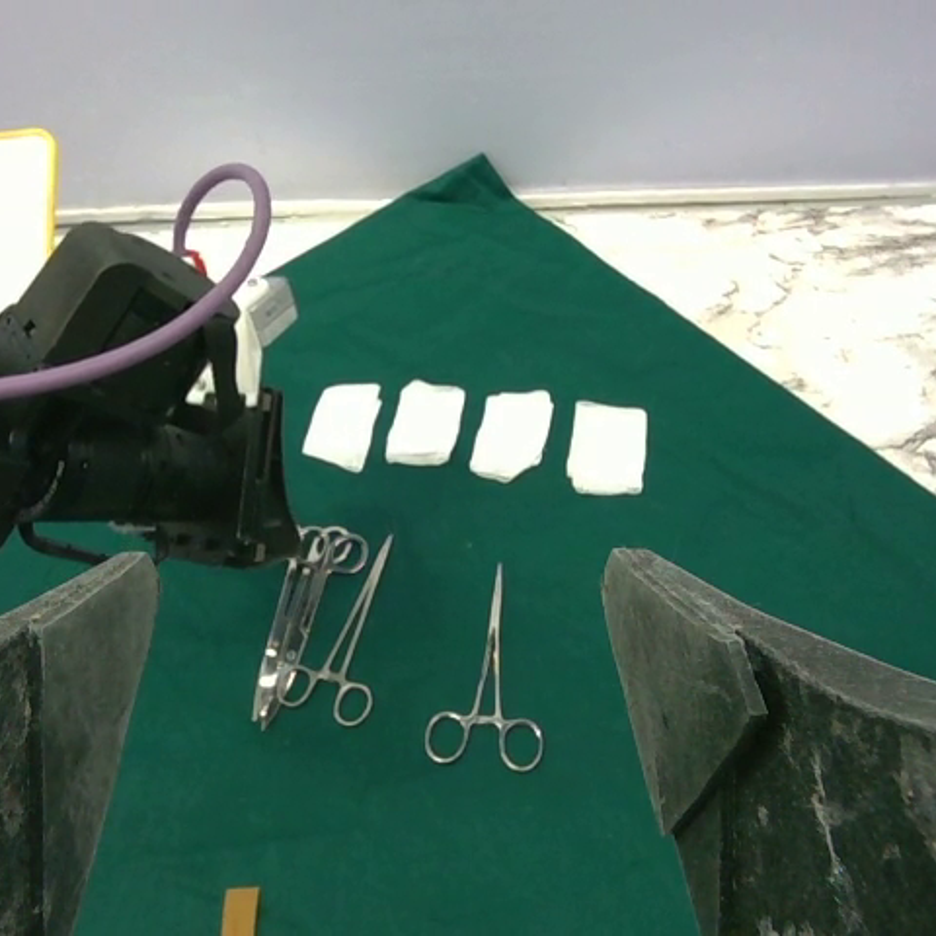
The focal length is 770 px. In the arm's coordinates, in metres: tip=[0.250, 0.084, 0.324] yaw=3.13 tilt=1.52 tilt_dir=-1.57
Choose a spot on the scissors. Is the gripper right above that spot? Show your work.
Scissors: at (472, 716)
Going straight down, the gripper lands at: (511, 854)
Error right in the picture ~ -0.016 m
Error up in the picture ~ 0.073 m
Picture right, in the arm's axes = (cos(yaw), sin(yaw)) = (cos(3.13), sin(3.13)) = (-1.000, 0.012)
Picture up, in the arm's axes = (-sin(yaw), cos(yaw)) = (-0.012, -1.000)
Move = error right * picture right + error up * picture up = -0.016 * (-1.000, 0.012) + 0.073 * (-0.012, -1.000) = (0.015, -0.073) m
Target = tip + move = (0.250, 0.084) + (0.015, -0.073) = (0.265, 0.011) m
Distance to move = sqrt(0.015**2 + (-0.073)**2) = 0.075 m
Lined up (within 0.02 m)? 0.075 >= 0.02, so no
